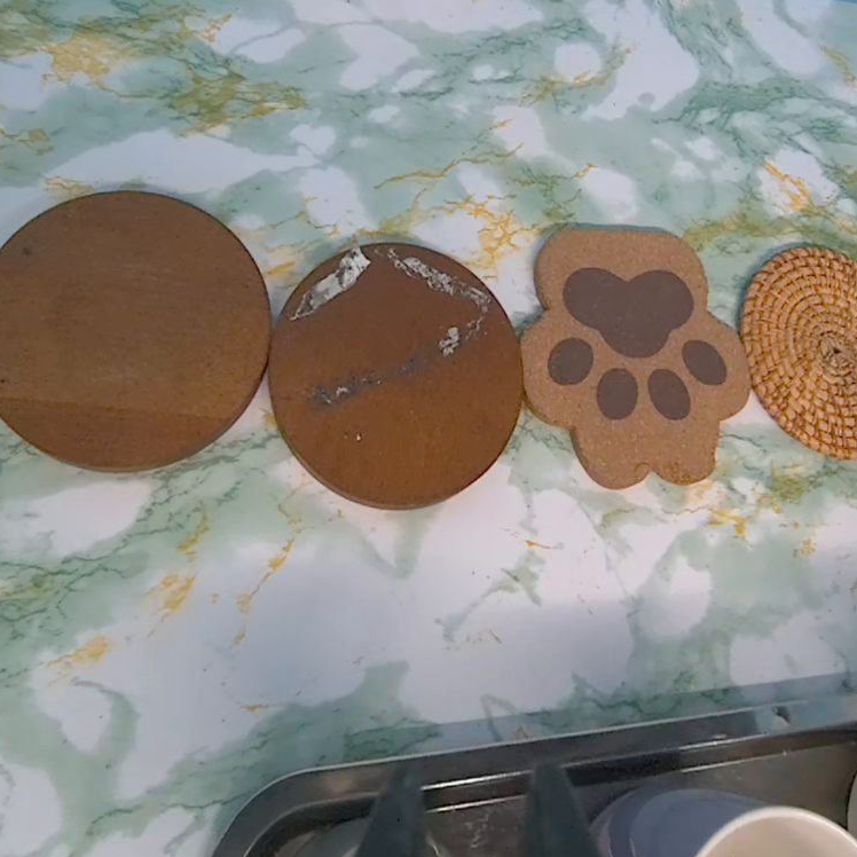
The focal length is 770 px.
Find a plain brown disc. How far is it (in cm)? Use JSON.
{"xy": [122, 305], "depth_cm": 30.6}
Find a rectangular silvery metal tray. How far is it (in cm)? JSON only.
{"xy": [786, 753], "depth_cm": 32.8}
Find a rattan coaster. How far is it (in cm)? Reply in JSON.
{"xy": [832, 347], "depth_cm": 39.7}
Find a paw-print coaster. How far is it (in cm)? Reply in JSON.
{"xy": [634, 362], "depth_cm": 36.3}
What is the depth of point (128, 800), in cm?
26.5
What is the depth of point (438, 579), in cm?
31.6
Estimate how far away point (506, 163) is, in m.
0.39
